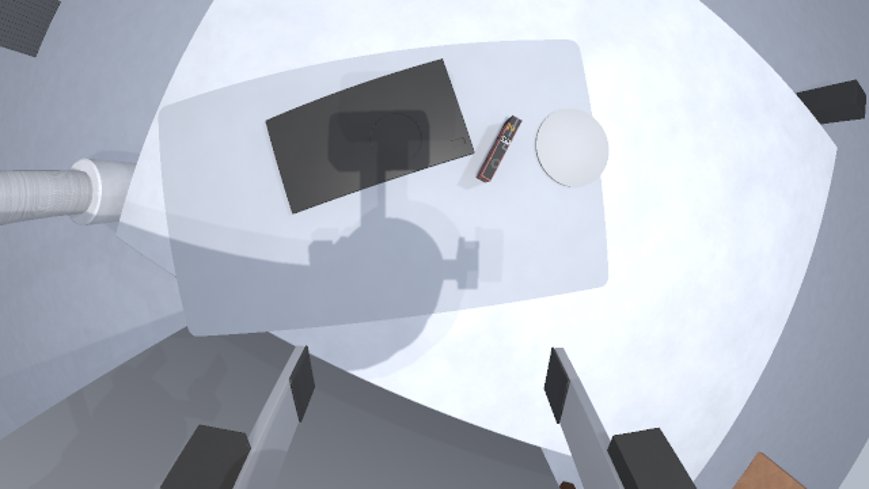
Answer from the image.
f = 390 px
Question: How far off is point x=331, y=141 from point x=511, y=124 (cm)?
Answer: 18.0

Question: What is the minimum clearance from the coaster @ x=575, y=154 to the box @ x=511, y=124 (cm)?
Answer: 2.6

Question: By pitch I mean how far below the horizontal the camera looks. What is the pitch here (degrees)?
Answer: 83

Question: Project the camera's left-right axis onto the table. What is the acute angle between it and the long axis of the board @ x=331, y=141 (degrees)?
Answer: 18

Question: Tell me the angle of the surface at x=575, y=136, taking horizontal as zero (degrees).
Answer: 0

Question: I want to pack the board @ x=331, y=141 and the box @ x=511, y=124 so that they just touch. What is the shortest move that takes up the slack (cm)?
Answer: 1.3

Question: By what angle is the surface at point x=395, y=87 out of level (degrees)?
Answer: 0

